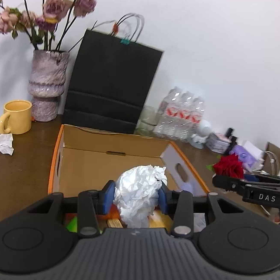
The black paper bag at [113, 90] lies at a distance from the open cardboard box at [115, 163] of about 9.0 inches.
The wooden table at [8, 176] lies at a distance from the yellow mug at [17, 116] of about 7.3 inches.
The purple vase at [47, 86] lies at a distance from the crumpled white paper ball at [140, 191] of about 18.2 inches.
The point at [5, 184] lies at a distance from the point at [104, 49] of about 17.5 inches.
